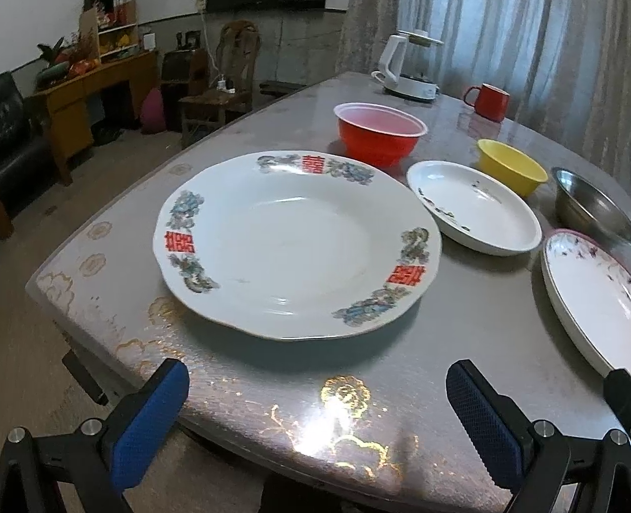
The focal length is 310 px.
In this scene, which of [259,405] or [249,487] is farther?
[249,487]

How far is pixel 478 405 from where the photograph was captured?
0.256 feet

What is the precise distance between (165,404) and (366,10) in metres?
2.110

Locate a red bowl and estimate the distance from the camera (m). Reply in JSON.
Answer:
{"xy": [380, 134], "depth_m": 0.311}

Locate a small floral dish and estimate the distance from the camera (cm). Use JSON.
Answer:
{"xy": [476, 207], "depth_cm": 30.8}

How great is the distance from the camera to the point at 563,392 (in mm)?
157

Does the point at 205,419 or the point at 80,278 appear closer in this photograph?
the point at 205,419

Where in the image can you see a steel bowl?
(597,215)

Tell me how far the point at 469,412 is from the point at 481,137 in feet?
1.970

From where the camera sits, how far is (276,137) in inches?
15.58

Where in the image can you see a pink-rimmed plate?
(607, 305)

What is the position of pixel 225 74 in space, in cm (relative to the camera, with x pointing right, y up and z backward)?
(-69.6, 142.4, -204.0)

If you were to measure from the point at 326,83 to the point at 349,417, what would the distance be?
2.369 ft

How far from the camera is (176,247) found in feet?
0.612

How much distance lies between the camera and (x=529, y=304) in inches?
8.56

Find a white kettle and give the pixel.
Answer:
(408, 66)

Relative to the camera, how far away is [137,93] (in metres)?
2.154

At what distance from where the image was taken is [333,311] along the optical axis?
166mm

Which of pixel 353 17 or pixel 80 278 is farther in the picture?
pixel 353 17

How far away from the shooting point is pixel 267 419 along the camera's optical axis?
145 mm

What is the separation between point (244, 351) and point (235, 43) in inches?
95.96

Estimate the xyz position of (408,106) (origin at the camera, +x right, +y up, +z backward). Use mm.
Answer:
(202, 330, -598)

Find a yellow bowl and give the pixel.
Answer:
(511, 167)
